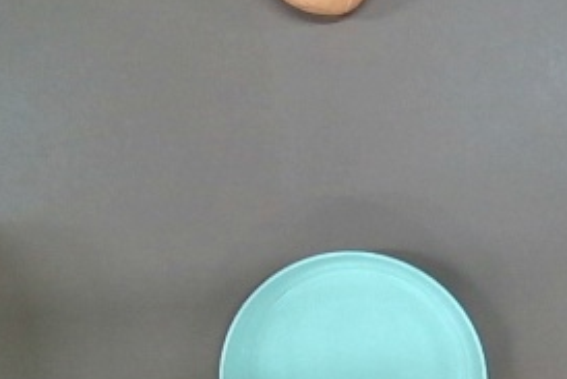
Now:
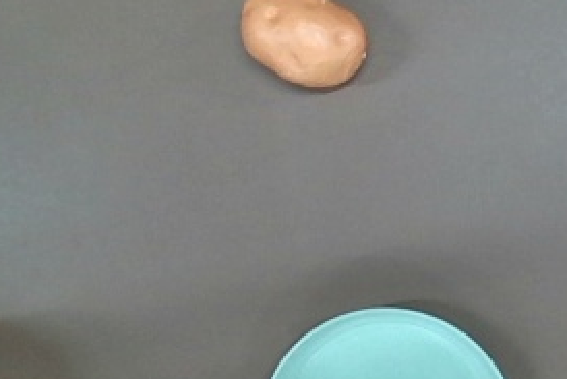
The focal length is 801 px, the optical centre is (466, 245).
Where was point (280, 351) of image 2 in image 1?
[248, 287]
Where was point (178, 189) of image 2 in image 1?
[159, 106]
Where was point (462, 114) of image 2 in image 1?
[465, 61]
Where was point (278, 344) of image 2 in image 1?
[247, 281]
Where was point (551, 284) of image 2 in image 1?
[537, 247]
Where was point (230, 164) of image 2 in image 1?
[217, 86]
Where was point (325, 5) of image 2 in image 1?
out of view
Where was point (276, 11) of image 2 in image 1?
out of view
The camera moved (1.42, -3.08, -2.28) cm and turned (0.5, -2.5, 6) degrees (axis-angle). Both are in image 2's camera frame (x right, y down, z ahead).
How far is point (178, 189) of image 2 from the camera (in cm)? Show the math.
In image 1: (159, 106)
Lens distortion: small
Corrected for the turn = (159, 106) rotated by (-0.5, 2.5, -6) degrees = (187, 146)
Disparity in y = 146 − 189 = -43 px
Pixels from centre = 146 − 245 = -99 px
Depth = (focal length × move down − pixels from centre × move ahead) ÷ disparity = (801 × (-3.08) − (-99) × (-2.28)) ÷ (-43) = (-2467.08 − 225.72) ÷ (-43) = -2692.8 ÷ (-43) = 62.6 cm
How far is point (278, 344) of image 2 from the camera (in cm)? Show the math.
In image 1: (247, 281)
Lens distortion: small
Corrected for the turn = (247, 281) rotated by (-0.5, 2.5, -6) degrees = (289, 308)
Disparity in y = 308 − 344 = -36 px
Pixels from centre = 308 − 245 = 63 px
Depth = (focal length × move down − pixels from centre × move ahead) ÷ disparity = (801 × (-3.08) − 63 × (-2.28)) ÷ (-36) = (-2467.08 − (-143.64)) ÷ (-36) = -2323.44 ÷ (-36) = 64.5 cm
